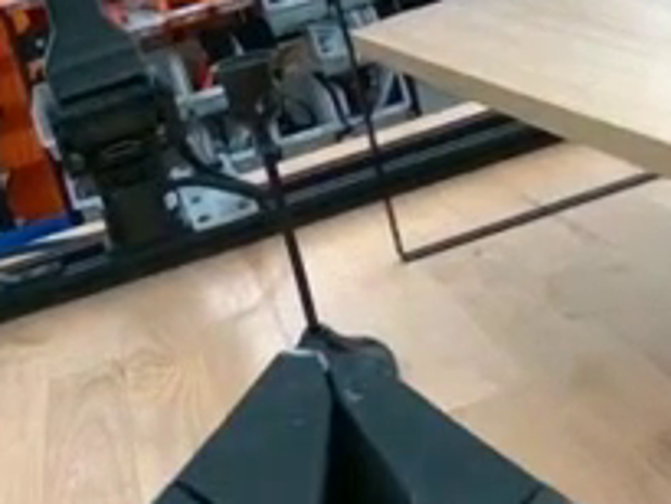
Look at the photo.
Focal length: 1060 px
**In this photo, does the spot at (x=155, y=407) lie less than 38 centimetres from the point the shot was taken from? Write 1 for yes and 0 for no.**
0

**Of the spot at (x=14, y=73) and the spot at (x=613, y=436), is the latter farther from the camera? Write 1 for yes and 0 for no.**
0

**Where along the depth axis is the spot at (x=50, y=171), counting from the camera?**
266.5 centimetres

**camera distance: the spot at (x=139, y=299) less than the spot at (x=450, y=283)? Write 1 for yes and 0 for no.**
0

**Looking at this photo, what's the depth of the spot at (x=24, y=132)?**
265.2 centimetres

